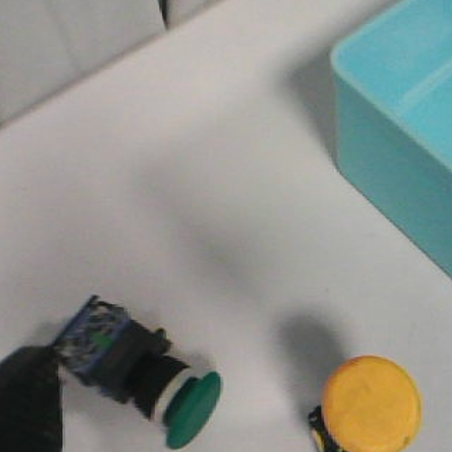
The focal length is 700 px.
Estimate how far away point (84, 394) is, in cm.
34.0
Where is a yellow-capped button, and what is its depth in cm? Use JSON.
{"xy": [370, 398], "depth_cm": 27.4}
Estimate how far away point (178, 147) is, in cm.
41.0
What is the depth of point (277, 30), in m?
0.45
